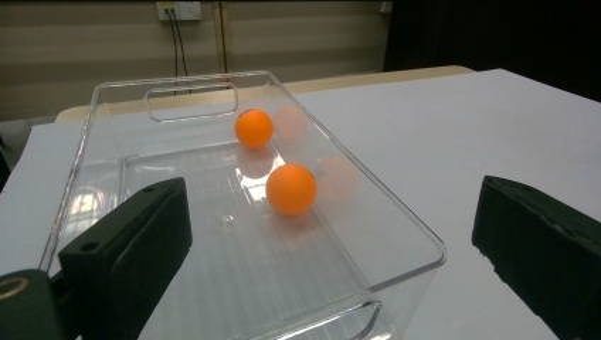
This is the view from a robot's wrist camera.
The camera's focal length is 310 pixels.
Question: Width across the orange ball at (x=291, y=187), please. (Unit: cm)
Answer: 3.8 cm

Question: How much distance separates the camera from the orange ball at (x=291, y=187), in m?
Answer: 0.228 m

